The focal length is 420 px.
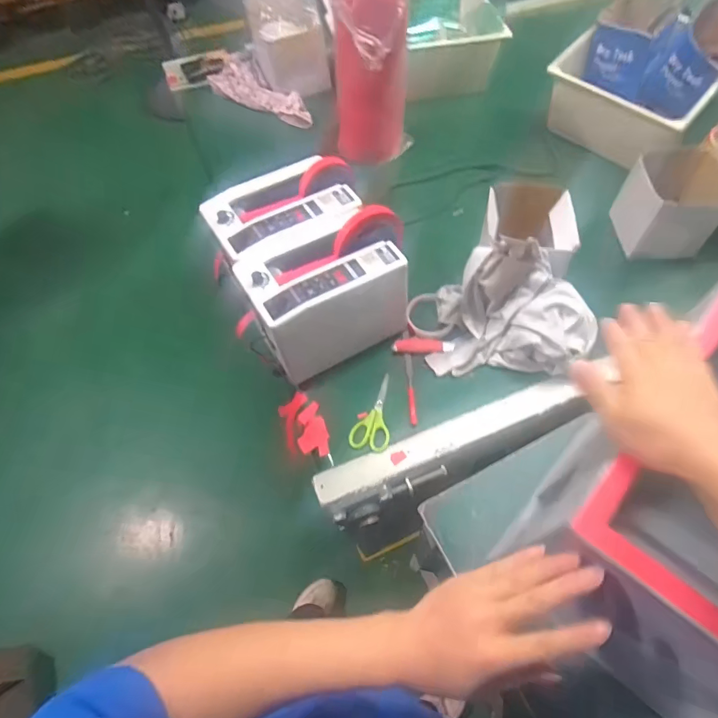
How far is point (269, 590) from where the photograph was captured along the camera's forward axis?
1.351 metres

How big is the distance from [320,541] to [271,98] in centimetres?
124.9

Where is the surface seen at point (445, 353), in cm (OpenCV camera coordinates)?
(14.0, -0.5, 66.9)

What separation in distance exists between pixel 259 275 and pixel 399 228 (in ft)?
0.704

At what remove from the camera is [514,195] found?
0.712 meters

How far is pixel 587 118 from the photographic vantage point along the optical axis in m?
0.876

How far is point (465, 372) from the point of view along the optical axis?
0.651 m

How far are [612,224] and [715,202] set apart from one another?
154 mm

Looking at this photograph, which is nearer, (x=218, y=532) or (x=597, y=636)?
(x=597, y=636)

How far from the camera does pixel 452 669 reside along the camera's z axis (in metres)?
0.245

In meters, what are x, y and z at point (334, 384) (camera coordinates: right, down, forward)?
(-0.034, 0.043, 0.658)

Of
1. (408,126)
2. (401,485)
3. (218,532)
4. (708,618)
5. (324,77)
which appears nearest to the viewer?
(708,618)

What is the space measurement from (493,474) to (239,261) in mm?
463

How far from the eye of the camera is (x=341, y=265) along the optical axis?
1.977ft

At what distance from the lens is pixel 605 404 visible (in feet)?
0.880

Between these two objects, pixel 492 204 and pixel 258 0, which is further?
pixel 258 0

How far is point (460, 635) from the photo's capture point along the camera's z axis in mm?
252

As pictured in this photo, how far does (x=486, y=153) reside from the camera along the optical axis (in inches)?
35.40

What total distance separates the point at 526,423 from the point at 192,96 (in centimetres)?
105.7

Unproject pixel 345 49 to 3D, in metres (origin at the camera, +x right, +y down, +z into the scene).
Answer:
(-0.014, -0.493, 0.768)

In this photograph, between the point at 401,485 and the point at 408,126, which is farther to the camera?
the point at 408,126

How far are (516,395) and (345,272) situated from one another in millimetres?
306

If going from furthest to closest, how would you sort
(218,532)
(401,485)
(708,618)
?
(218,532), (401,485), (708,618)
